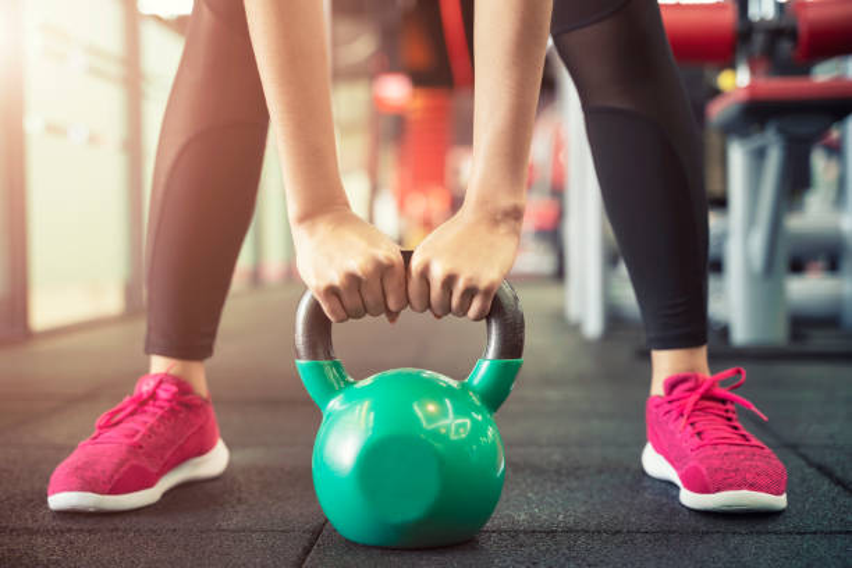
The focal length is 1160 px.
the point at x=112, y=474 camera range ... 42 inches
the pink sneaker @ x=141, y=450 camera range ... 43 inches
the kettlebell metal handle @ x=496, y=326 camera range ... 38 inches
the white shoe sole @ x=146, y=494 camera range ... 43 inches
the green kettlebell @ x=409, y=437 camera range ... 36 inches
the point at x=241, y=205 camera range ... 47 inches
